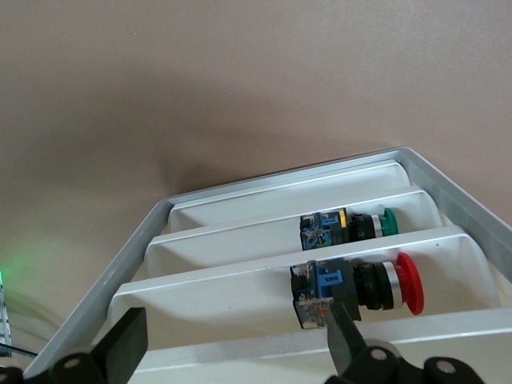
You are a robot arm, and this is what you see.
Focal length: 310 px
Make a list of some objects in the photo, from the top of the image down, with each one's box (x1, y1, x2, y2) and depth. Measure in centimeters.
white compartment tray: [169, 161, 410, 233], 32.3 cm
white compartment tray: [146, 186, 442, 278], 27.7 cm
white compartment tray: [108, 226, 499, 349], 21.8 cm
white compartment tray: [130, 308, 512, 384], 13.7 cm

